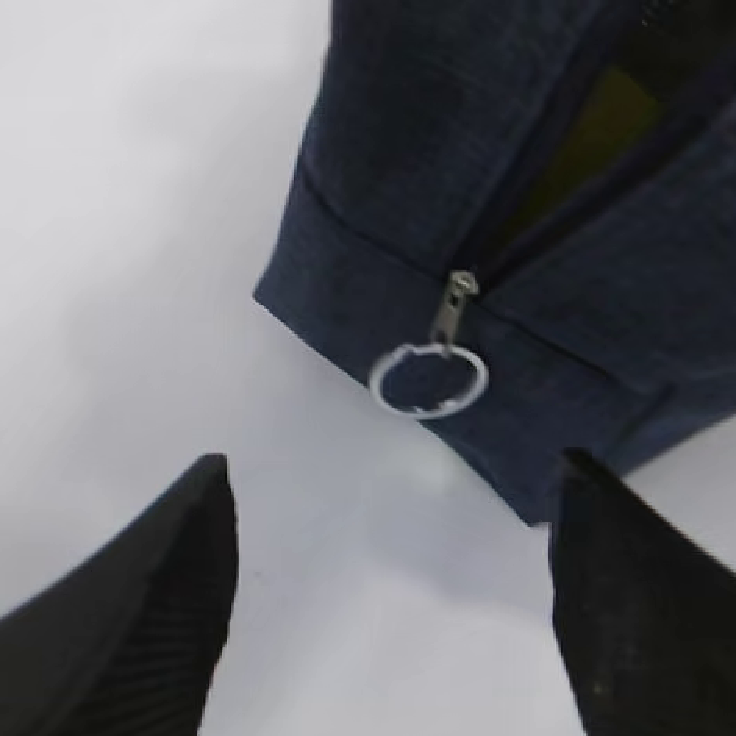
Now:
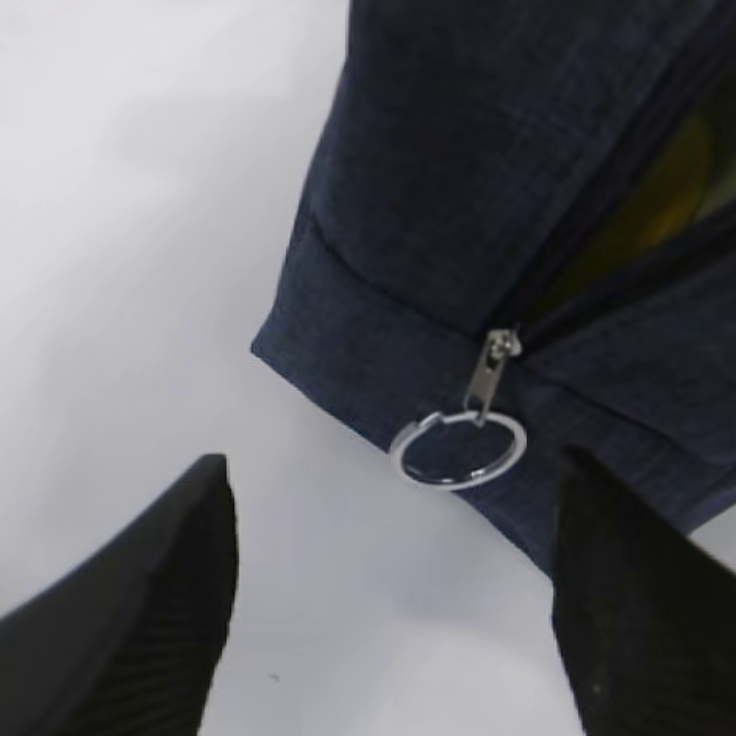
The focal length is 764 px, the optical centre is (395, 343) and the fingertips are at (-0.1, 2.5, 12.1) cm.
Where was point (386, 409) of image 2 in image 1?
[367, 345]
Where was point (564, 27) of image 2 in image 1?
[501, 4]
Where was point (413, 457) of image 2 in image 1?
[388, 386]
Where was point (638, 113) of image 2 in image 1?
[558, 83]
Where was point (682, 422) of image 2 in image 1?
[610, 354]
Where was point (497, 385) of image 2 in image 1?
[459, 320]
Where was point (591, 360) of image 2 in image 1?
[533, 298]
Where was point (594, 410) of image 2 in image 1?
[540, 344]
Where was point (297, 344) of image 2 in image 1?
[292, 287]
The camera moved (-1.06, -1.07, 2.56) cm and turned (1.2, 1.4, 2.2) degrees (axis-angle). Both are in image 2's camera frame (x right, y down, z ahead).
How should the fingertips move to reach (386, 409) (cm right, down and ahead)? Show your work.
In image 1: (367, 345)
Lens distortion: small
Without the rotation = (367, 345) rotated by (-1.2, -1.4, -2.2) degrees = (349, 362)
Disparity in y = 362 - 409 = -47 px
Pixels from centre = 362 - 343 = 19 px
Depth = (focal length * move down - pixels from centre * move ahead) / disparity = (764 * (-1.07) - 19 * 2.56) / (-47) = (-817.48 - 48.64) / (-47) = -866.12 / (-47) = 18.4 cm
Right of the camera = (x - centre x) * depth / focal length = (386 - 395) * 18.4 / 764 = -0.2 cm
Down from the camera = (y - centre y) * depth / focal length = (409 - 343) * 18.4 / 764 = 1.6 cm
From the fingertips = (right, down, depth) - fingertips = (-0.2, 1.6, 18.4) - (-0.1, 2.5, 12.1) = (-0.1, -0.9, 6.3) cm
If I closed now, would that point be between the fingertips? no
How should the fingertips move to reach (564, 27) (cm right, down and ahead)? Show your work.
In image 1: (501, 4)
Lens distortion: small
Without the rotation = (501, 4) rotated by (-1.2, -1.4, -2.2) degrees = (469, 21)
Disparity in x = 469 - 564 = -95 px
Pixels from centre = 469 - 395 = 74 px
Depth = (focal length * move right - pixels from centre * move ahead) / disparity = (764 * (-1.06) - 74 * 2.56) / (-95) = (-809.84 - 189.44) / (-95) = -999.28 / (-95) = 10.5 cm
Right of the camera = (x - centre x) * depth / focal length = (564 - 395) * 10.5 / 764 = 2.3 cm
Down from the camera = (y - centre y) * depth / focal length = (27 - 343) * 10.5 / 764 = -4.3 cm
From the fingertips = (right, down, depth) - fingertips = (2.3, -4.3, 10.5) - (-0.1, 2.5, 12.1) = (2.4, -6.8, -1.6) cm
If I closed now, would that point be between the fingertips? no
